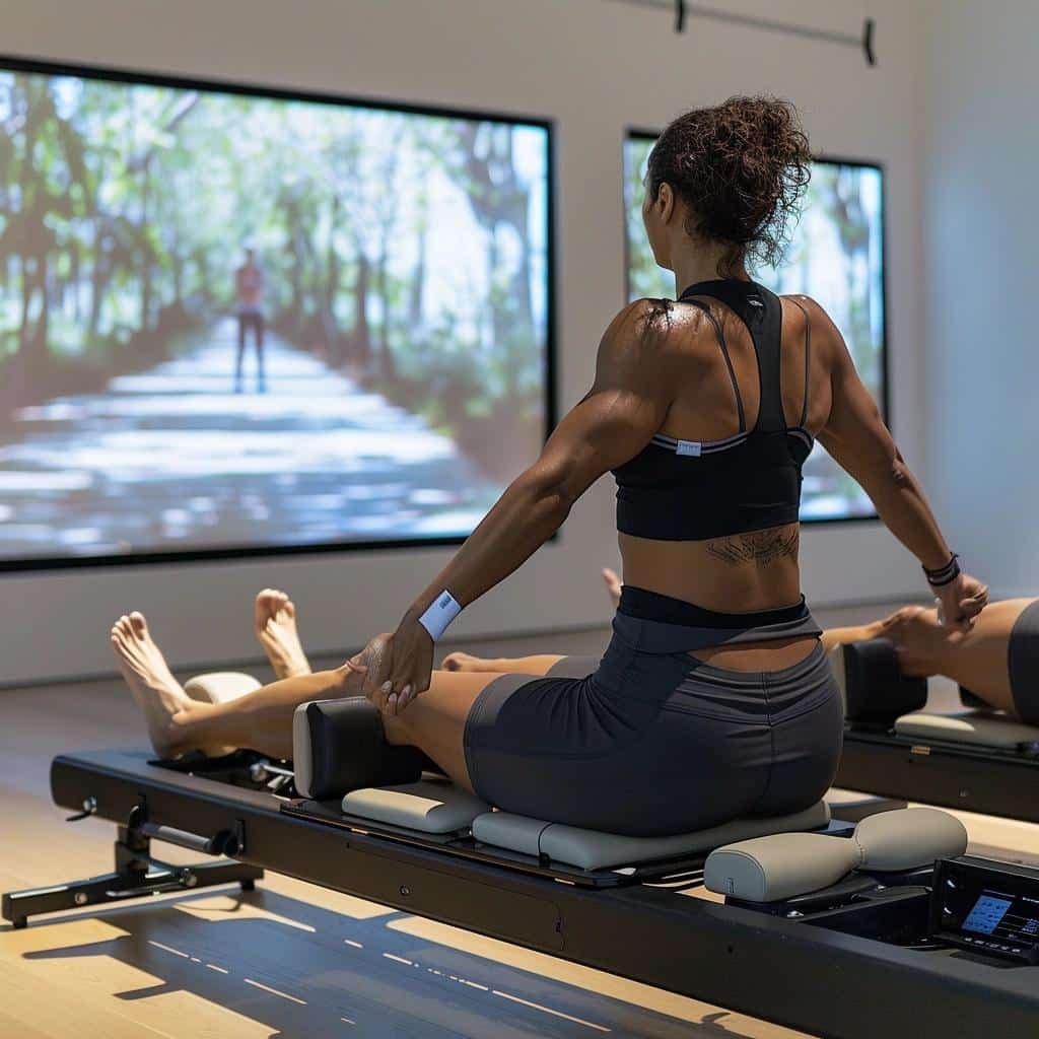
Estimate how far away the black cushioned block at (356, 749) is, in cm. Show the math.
Endpoints: (292, 765), (436, 765)
Physical size: about 20.2 cm
Size in pixels = 436 - 292 = 144 px
Focal length: about 1660 px
Distance = focal length * physical size / size in pixels = 1660 * 20.2 / 144 = 232.9 cm
